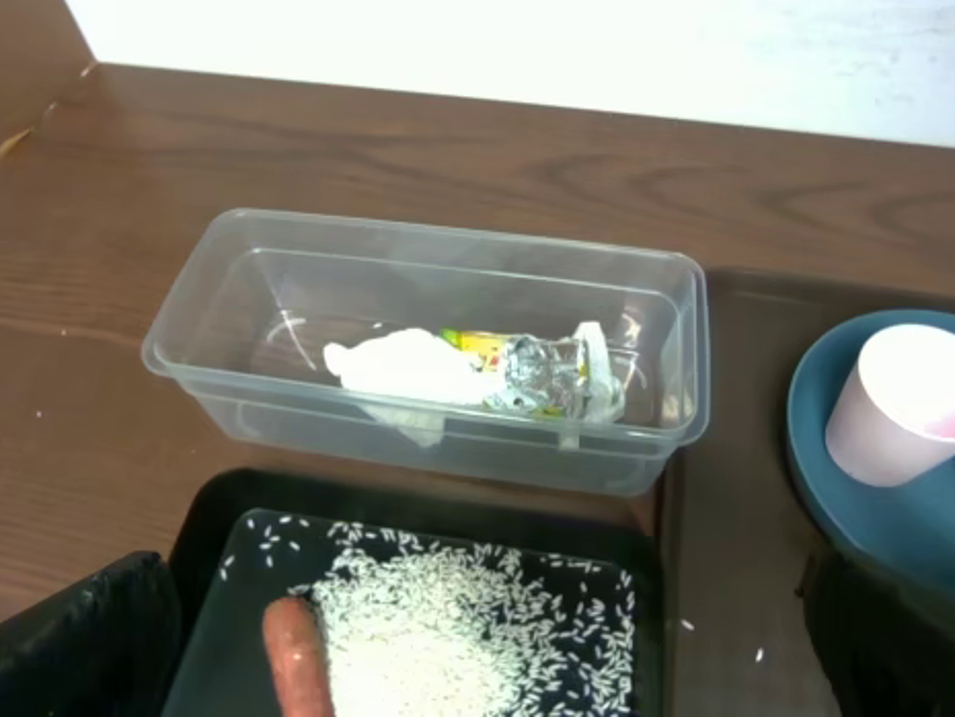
What is the depth gap between the gripper fingertips and the brown serving tray at x=742, y=539, along the approach direction only, in cm? Answer in a sentence. Answer: Depth-wise, along the approach, the brown serving tray at x=742, y=539 lies in front of the fingers by 23.9 centimetres.
In the wrist camera's image, what's the vertical gap between the black tray at x=226, y=592 and the gripper's pointing direction, in cm? Answer in a sentence. Answer: In the gripper's frame, the black tray at x=226, y=592 sits relative to its pointing line, up or down, at 22.8 centimetres down.
How far ahead, along the approach direction, is the black tray at x=226, y=592 from the gripper fingers, in cm? Answer in a sentence. Answer: Ignoring sideways offset, the black tray at x=226, y=592 is ahead of the fingertips along the tool axis by 21.5 centimetres.
Should the hand be moved left or right to match up with the black tray at x=226, y=592? Answer in a sentence. Answer: From the hand's current position, the black tray at x=226, y=592 is to the left.
How far would the fingers have to move in a straight line to touch the pink cup at x=925, y=395, in cm? Answer in a sentence. Answer: From the fingertips, the distance to the pink cup at x=925, y=395 comes to 38.1 centimetres.
Is the brown serving tray at x=742, y=539 positioned to the left or right of the gripper in this frame? Answer in a sentence. Answer: Measured against the claw, the brown serving tray at x=742, y=539 lies right.
